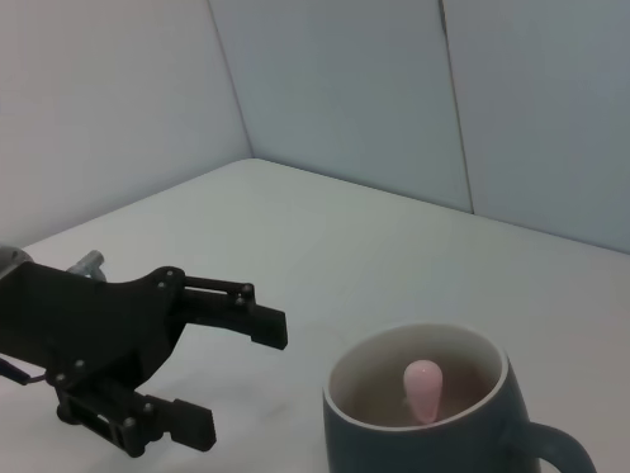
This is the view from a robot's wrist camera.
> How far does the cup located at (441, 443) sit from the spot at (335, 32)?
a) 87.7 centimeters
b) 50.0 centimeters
b
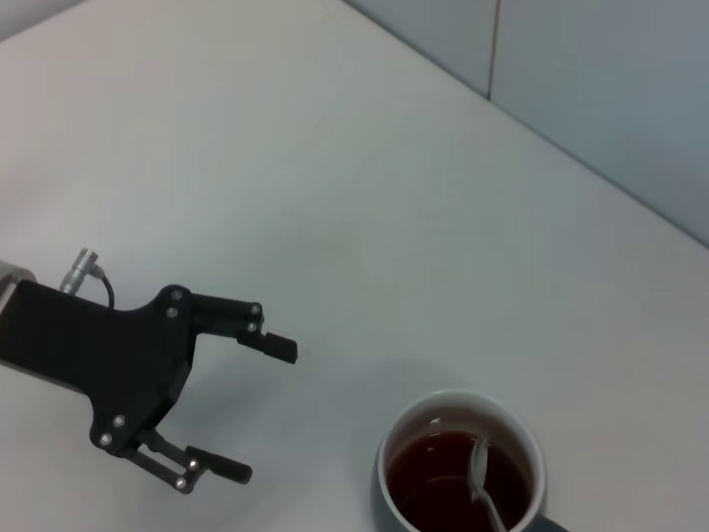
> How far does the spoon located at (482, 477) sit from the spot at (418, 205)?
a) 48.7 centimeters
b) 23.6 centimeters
b
